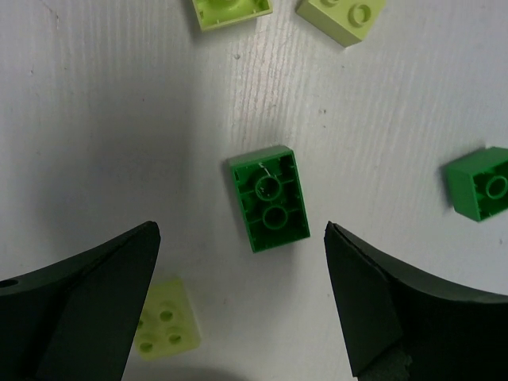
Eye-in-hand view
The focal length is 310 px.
- After a quarter turn clockwise of the image, which of the green brick located at x=265, y=174 or the lime brick located at x=346, y=20 lies closer to the right edge?
a: the lime brick
b: the green brick
- a
- For an observer opposite the camera and looking at it, does the green brick located at x=265, y=174 appear to the left of the lime brick located at x=346, y=20?
a: yes
b: no
- b
- Pushing the lime brick located at x=346, y=20 in a straight line until it touches the green brick located at x=265, y=174: which way does the lime brick located at x=346, y=20 travel in the camera's view, right or left?
a: left
b: right
- a
